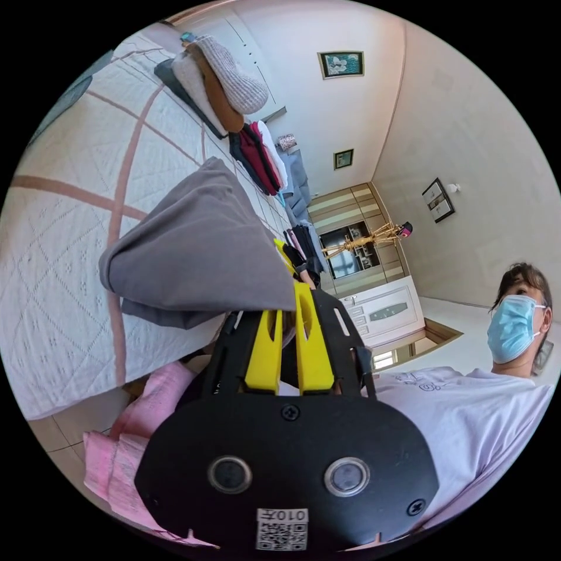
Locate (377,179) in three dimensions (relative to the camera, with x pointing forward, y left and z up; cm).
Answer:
(354.3, -262.1, 280.2)

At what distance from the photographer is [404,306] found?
7.602 feet

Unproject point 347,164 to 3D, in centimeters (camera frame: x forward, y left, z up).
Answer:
(317.0, -158.4, 278.6)

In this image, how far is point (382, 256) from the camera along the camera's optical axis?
3.893 meters

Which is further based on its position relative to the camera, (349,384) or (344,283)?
(344,283)

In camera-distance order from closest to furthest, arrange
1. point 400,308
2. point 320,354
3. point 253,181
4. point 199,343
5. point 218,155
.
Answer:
point 320,354, point 199,343, point 218,155, point 253,181, point 400,308

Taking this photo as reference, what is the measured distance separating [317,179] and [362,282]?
2930mm

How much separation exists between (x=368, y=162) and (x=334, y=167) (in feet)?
3.150

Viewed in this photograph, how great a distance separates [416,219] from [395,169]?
121.9 centimetres

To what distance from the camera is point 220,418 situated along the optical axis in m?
0.042

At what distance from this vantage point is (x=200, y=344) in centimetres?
24.7

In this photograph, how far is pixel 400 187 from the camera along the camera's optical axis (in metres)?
2.754

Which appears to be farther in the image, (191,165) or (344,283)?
(344,283)

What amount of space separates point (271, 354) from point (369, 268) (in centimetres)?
465.0

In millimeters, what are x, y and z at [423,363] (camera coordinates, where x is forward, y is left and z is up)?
(1226, -1564, -895)

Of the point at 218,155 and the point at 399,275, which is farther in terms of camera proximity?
the point at 399,275

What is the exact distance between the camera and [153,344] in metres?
0.139

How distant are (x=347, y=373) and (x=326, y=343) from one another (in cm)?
1.8

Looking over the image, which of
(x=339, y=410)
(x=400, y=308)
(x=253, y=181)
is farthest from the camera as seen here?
(x=400, y=308)

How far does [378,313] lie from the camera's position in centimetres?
247.1

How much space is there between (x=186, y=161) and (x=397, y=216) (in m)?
4.655

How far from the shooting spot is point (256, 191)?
0.716 m

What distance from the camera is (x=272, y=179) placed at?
73.1cm
